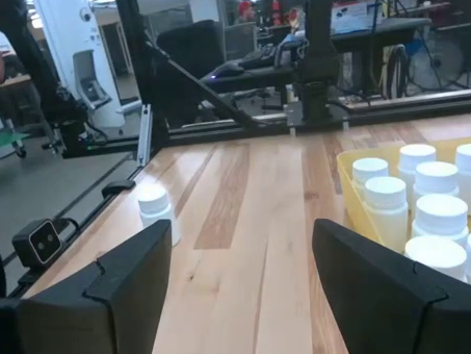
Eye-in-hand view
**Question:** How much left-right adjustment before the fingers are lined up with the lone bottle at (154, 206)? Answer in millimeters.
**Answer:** left 78

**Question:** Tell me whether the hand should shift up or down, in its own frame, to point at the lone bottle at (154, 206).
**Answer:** down

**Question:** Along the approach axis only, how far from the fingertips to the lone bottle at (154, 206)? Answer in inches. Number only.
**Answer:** 10.2

